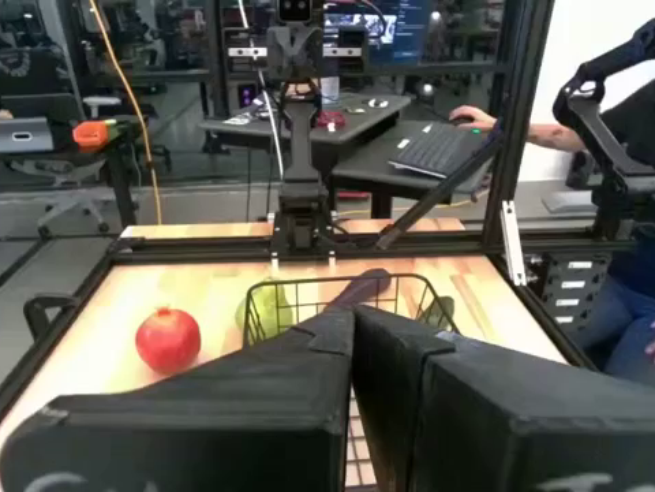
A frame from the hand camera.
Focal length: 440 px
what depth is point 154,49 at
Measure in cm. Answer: 303.3
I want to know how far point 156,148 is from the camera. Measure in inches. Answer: 130.7
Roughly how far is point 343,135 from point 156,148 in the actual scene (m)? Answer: 2.617
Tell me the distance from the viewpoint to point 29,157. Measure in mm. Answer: 1755
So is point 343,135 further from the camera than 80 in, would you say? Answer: No.
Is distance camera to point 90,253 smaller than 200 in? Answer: Yes.
